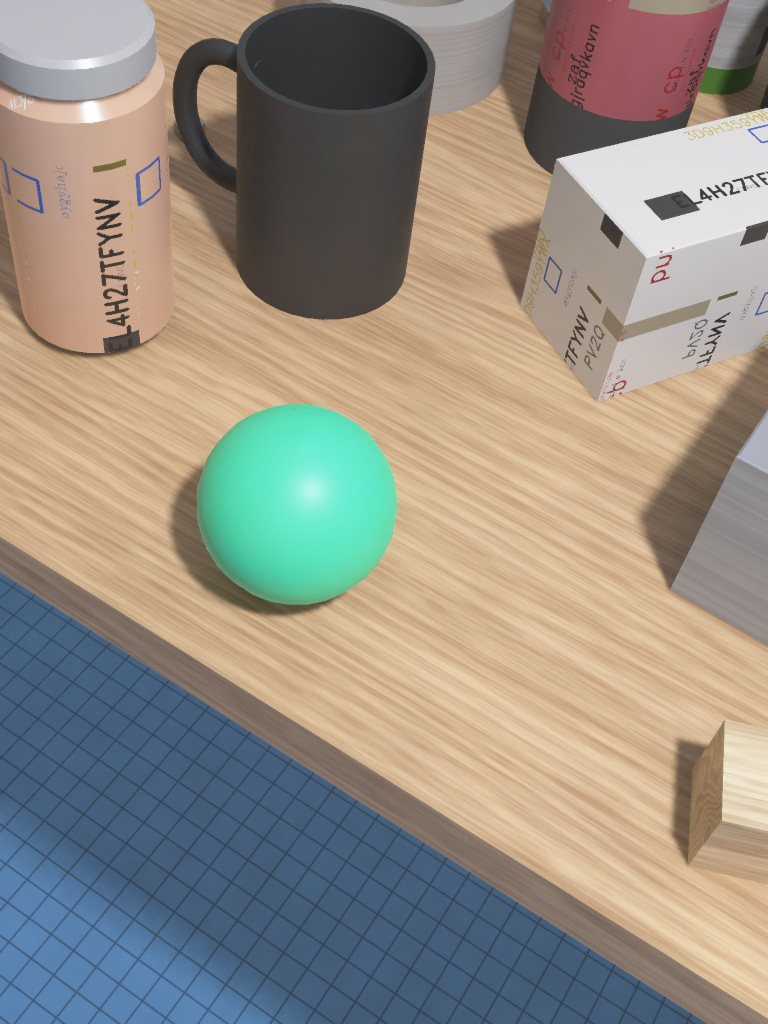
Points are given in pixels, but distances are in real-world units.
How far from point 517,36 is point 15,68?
1.164ft

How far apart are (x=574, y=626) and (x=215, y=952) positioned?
780 mm

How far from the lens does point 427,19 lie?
577 mm

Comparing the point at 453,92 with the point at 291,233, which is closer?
the point at 291,233

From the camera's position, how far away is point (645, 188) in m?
0.464

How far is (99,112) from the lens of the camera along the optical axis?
0.401m

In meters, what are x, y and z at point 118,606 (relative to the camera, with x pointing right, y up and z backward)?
(-0.090, -0.032, -0.418)

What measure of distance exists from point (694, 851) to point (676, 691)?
2.39 inches

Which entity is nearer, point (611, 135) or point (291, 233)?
point (291, 233)

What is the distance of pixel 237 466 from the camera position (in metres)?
0.383

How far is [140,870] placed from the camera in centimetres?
113.1

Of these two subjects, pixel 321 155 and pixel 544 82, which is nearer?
pixel 321 155

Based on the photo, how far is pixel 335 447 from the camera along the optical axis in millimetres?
384

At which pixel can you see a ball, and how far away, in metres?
(296, 504), 0.376 metres

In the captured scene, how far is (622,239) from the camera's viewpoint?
44.9cm

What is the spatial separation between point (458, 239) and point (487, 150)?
71 mm

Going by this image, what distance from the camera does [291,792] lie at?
1193mm

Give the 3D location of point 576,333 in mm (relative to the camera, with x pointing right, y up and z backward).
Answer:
(78, 72, -497)
